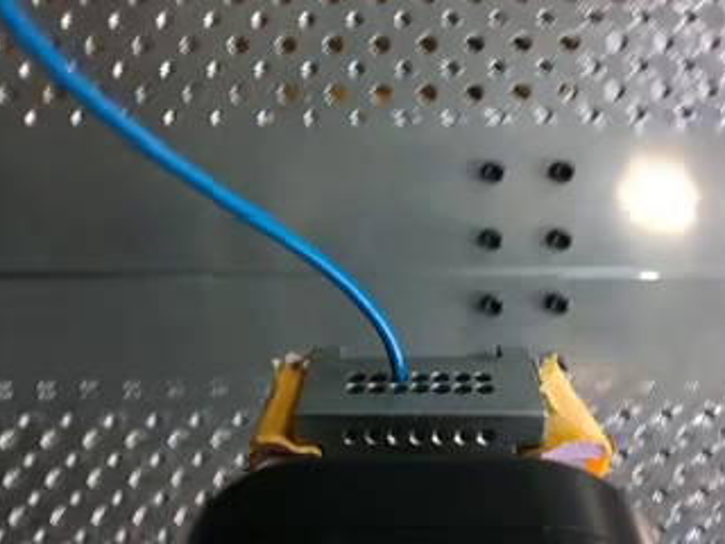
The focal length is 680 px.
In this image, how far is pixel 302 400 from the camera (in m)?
0.12

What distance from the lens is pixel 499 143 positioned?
29.6 centimetres

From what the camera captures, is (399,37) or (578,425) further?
(399,37)

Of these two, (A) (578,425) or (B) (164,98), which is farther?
(B) (164,98)

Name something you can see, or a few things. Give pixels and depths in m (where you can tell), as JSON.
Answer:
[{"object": "connector", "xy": [422, 391], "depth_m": 0.116}, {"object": "blue cable", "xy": [207, 187]}]

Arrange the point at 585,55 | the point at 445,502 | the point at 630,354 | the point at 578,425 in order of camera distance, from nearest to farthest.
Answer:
the point at 445,502 → the point at 578,425 → the point at 585,55 → the point at 630,354

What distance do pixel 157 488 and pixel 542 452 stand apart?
26.7cm

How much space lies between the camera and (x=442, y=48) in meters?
0.29

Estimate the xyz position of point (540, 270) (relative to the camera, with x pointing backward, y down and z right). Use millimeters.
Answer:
(-304, -1, 80)

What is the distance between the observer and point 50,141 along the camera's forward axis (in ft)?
1.00

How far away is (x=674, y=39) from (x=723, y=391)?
0.16m

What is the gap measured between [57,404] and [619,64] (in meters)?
0.29

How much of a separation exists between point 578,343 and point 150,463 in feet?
0.69

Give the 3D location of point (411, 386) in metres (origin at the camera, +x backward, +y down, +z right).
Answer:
(-0.116, 0.020, 0.008)

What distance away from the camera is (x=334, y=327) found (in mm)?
314

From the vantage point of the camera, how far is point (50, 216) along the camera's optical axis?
0.31m

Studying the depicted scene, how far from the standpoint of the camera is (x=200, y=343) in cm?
31.8

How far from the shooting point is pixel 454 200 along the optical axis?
0.987 feet
